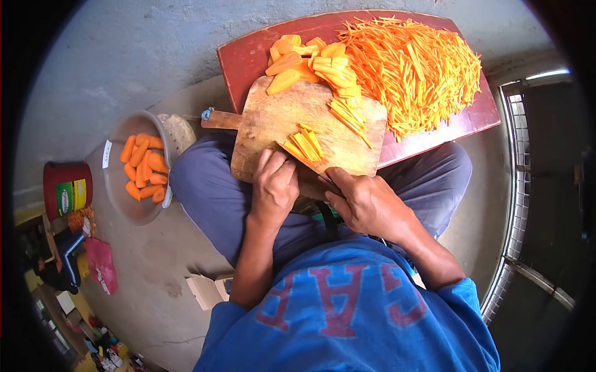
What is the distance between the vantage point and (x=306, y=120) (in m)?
0.357

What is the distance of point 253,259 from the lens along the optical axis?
1.084 feet

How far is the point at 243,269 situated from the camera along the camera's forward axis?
1.084 feet

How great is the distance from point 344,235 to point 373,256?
95mm

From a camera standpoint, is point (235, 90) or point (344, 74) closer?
point (344, 74)

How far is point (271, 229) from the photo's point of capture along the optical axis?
324 millimetres

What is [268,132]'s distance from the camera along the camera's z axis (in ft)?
1.175

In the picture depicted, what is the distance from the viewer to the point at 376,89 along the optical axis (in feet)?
1.110

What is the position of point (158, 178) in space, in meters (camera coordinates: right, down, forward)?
(-0.478, -0.053, 0.482)

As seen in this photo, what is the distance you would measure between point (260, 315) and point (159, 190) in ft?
1.721

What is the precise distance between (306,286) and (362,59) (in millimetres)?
436

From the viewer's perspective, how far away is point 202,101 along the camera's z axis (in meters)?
0.787

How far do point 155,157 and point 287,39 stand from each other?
0.528 metres

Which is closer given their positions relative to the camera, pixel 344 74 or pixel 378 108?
pixel 344 74

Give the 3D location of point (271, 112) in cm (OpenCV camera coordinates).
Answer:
(-6.8, -16.7, 35.3)

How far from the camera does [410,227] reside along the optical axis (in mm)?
244

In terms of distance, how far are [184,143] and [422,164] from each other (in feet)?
2.287

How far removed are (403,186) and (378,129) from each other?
0.538 ft

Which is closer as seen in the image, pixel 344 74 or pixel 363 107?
pixel 344 74

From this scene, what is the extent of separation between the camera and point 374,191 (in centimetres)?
25.2

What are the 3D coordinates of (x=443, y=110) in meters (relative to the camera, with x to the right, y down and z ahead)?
(0.366, -0.224, 0.367)
